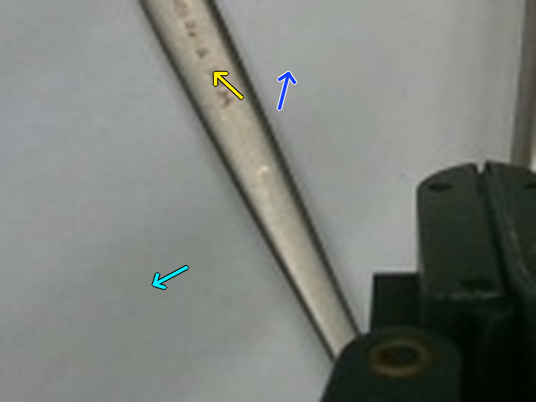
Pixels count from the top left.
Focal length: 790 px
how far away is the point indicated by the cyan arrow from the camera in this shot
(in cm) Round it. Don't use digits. Sixteen centimetres
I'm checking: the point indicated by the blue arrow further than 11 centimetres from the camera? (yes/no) Yes
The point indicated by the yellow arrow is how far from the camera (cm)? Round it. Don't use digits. Sixteen centimetres
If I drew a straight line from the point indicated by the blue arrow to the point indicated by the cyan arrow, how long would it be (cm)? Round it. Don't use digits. Five centimetres
